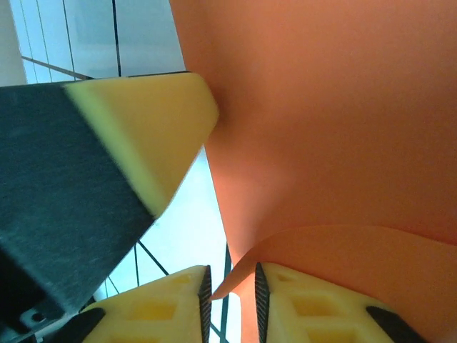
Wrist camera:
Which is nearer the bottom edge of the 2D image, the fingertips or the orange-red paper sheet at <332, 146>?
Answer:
the fingertips
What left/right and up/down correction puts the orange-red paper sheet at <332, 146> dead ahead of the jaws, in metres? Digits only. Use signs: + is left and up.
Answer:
-0.023, 0.048
